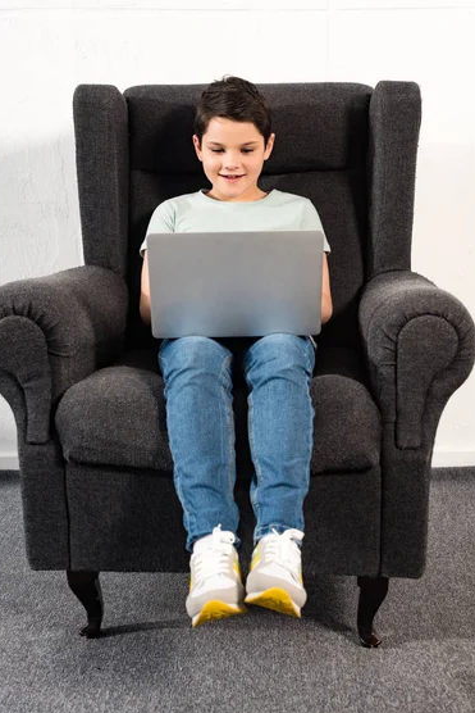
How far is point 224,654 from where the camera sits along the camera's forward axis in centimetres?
156

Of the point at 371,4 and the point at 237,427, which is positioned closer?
the point at 237,427

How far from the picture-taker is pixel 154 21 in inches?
89.7

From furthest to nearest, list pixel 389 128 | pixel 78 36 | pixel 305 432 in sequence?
1. pixel 78 36
2. pixel 389 128
3. pixel 305 432

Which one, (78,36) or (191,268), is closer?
(191,268)

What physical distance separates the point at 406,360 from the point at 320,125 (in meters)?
0.81

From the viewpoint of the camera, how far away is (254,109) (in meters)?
1.81

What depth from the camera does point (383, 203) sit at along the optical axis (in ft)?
6.43

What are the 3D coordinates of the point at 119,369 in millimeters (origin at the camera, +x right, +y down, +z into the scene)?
(-229, 26, 1651)

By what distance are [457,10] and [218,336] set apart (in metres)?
1.30

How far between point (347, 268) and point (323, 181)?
0.74 ft

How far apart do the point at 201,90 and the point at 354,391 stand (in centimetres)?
94

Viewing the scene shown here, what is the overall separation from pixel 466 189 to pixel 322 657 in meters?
1.39

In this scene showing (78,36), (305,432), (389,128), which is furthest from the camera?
(78,36)

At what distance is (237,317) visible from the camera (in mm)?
1516

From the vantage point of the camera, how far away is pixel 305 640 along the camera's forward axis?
1608mm

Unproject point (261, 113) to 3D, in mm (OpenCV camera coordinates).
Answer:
(53, -524, 1832)

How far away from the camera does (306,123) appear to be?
2.05 meters

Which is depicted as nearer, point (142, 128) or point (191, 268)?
point (191, 268)

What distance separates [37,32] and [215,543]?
5.21 feet

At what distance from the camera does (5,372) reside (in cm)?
152

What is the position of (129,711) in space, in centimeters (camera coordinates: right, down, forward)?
(-18, 58, 140)

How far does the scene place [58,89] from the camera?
2324mm
